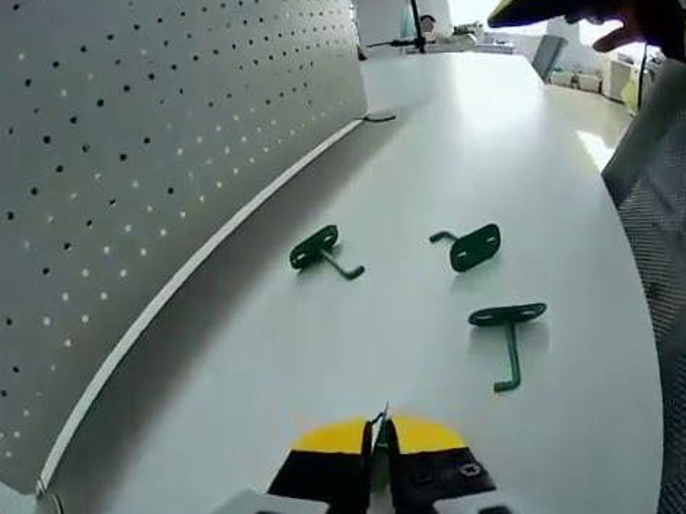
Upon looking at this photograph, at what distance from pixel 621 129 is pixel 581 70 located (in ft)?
6.972

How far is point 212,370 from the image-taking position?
7.13 inches

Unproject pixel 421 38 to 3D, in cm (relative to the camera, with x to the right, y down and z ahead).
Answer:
(48.9, -152.1, 170.1)

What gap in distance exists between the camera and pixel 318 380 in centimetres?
16.1

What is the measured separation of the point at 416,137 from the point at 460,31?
3.731 meters

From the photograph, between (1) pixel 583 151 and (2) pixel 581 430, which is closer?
(2) pixel 581 430

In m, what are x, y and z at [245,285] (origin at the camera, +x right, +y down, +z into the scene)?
(-0.077, 0.022, 0.237)

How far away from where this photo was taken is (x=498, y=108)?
0.455 m

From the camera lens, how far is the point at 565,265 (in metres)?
0.174

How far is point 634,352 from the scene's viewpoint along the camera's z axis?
111mm

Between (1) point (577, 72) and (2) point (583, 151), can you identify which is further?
(1) point (577, 72)

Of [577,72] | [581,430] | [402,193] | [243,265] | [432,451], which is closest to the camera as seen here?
[432,451]

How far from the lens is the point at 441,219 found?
0.241 m

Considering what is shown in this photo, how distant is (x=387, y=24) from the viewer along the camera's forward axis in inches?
151.74

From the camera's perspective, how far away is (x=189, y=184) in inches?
10.04

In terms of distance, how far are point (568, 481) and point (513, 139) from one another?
386 mm

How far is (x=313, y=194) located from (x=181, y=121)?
158 millimetres

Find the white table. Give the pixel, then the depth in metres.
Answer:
[489, 142], 0.343 metres
